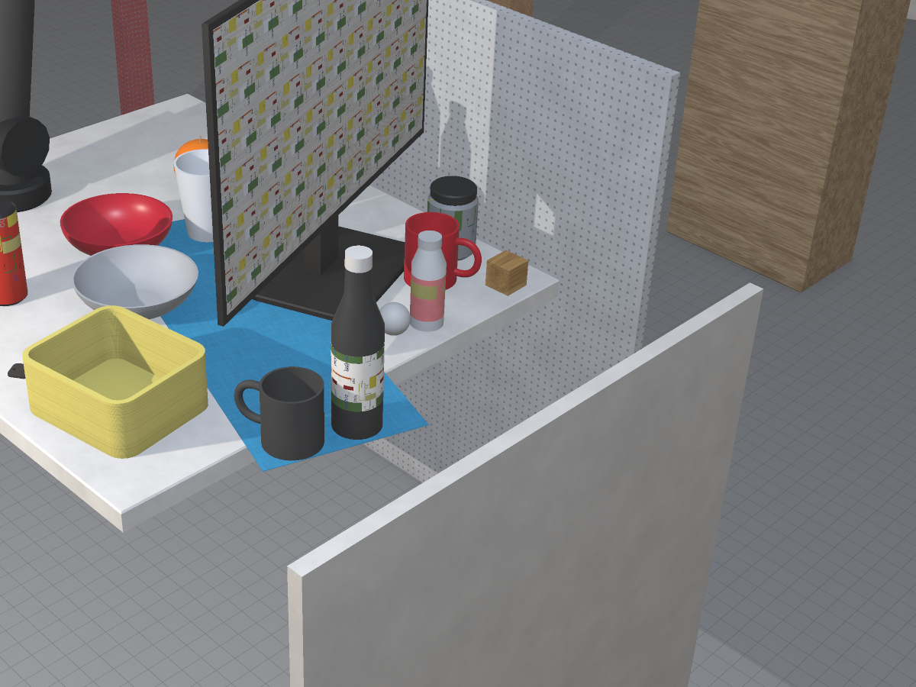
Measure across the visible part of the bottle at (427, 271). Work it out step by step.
Real size ≈ 13.4 cm
Opposite edges: (425, 331), (430, 231)
Size in pixels = √((430 − 425)² + (331 − 231)²) = 100 px
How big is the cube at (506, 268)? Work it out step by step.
Real size ≈ 6.0 cm
Opposite edges: (504, 294), (508, 251)
Size in pixels = √((508 − 504)² + (294 − 251)²) = 43 px
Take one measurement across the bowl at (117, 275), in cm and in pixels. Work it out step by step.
Real size ≈ 15.2 cm
Opposite edges: (75, 269), (192, 288)
Size in pixels = √((192 − 75)² + (288 − 269)²) = 119 px
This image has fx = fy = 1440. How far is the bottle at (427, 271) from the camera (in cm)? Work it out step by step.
Distance from the camera = focal length × real size ÷ size in pixels = 1440 × 13.4 ÷ 100 = 193.0 cm
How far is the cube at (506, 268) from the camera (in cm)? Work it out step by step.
Distance from the camera = focal length × real size ÷ size in pixels = 1440 × 6.0 ÷ 43 = 200.9 cm
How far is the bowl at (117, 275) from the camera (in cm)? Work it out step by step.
Distance from the camera = focal length × real size ÷ size in pixels = 1440 × 15.2 ÷ 119 = 183.9 cm
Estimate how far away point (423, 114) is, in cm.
212.9
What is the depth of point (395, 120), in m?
2.027
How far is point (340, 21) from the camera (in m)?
1.777
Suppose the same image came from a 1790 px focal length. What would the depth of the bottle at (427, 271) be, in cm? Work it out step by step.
Distance from the camera = focal length × real size ÷ size in pixels = 1790 × 13.4 ÷ 100 = 239.9 cm
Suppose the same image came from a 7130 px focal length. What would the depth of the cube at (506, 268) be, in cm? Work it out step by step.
Distance from the camera = focal length × real size ÷ size in pixels = 7130 × 6.0 ÷ 43 = 994.9 cm
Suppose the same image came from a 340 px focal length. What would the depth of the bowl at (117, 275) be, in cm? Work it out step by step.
Distance from the camera = focal length × real size ÷ size in pixels = 340 × 15.2 ÷ 119 = 43.4 cm
